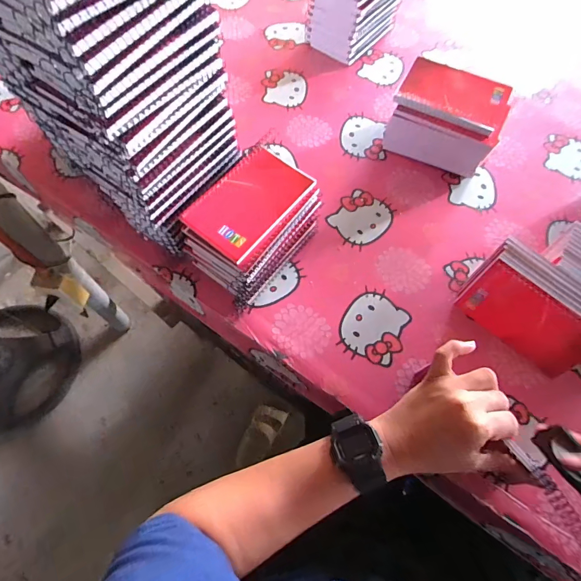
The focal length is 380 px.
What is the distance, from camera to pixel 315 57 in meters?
0.637

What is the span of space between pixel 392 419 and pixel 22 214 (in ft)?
2.556

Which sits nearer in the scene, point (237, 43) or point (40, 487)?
point (237, 43)

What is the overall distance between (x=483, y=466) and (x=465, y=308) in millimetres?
190

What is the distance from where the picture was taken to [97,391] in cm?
121.5

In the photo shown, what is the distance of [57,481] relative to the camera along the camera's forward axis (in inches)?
41.15

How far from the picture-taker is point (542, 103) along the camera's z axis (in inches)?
24.05

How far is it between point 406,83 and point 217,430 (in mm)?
1046

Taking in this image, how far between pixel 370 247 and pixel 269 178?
15.9cm

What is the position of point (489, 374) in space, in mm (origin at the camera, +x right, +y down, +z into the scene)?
(171, 72, 328)

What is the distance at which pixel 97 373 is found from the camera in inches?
48.87

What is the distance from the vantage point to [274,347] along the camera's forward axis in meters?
0.434

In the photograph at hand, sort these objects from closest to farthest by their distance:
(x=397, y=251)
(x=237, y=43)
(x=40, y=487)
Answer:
(x=397, y=251) → (x=237, y=43) → (x=40, y=487)

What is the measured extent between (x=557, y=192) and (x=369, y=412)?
415 mm

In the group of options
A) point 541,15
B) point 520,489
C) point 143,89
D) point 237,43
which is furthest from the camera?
point 541,15

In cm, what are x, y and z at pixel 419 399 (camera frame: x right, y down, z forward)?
(11.3, 9.5, 33.5)

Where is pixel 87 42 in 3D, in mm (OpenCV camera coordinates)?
(-133, -162, 251)

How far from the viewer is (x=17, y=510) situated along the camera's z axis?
3.424 ft

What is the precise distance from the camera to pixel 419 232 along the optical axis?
0.501 metres

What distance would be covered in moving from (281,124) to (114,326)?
0.977m

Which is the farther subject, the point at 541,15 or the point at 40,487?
the point at 40,487

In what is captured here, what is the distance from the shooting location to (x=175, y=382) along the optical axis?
1.268 meters
